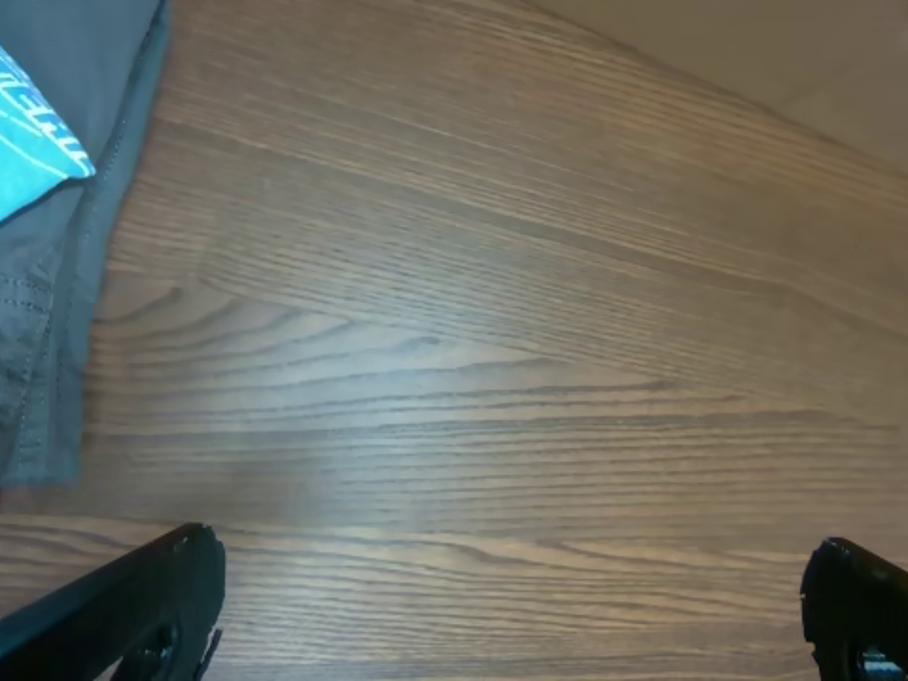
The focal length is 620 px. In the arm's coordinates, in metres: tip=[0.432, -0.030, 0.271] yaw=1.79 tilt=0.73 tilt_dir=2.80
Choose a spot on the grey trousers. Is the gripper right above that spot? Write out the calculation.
Grey trousers: pixel (6, 296)
Where the gripper would land: (299, 465)
Gap right in the picture ≈ -0.120 m
Gap up in the picture ≈ 0.069 m
Picture right, in the arm's axes = (cos(yaw), sin(yaw)) = (cos(1.79), sin(1.79)) = (-0.217, 0.976)
Picture up, in the arm's axes = (-sin(yaw), cos(yaw)) = (-0.976, -0.217)
Move = gap right × picture right + gap up × picture up = -0.120 × (-0.217, 0.976) + 0.069 × (-0.976, -0.217) = (-0.041, -0.132) m
Goal = tip + move = (0.432, -0.030) + (-0.041, -0.132) = (0.391, -0.162) m
Distance to move = √((-0.041)² + (-0.132)²) = 0.138 m
Lined up (within 0.02 m)? 0.138 ≥ 0.02, so no
